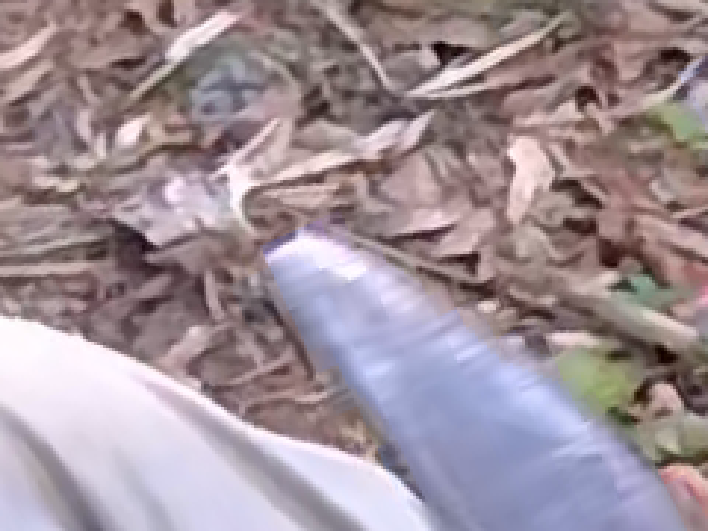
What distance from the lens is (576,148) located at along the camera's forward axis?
1.15m

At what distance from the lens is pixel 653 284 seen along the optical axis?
3.313 feet

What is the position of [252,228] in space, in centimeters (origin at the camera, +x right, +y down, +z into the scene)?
(-6.1, -2.2, 107.5)

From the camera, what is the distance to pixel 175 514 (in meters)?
0.50

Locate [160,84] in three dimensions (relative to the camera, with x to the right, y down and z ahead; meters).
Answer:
(-0.133, -0.126, 1.239)

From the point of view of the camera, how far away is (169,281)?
104.4cm

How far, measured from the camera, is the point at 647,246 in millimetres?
1045

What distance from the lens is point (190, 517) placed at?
19.67 inches

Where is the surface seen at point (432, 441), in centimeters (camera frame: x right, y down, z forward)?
(1.0, 2.3, 22.5)

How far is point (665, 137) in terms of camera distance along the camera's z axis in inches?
45.04

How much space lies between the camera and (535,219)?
108.3 cm

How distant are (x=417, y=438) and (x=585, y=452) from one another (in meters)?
0.03

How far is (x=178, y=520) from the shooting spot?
0.50 meters
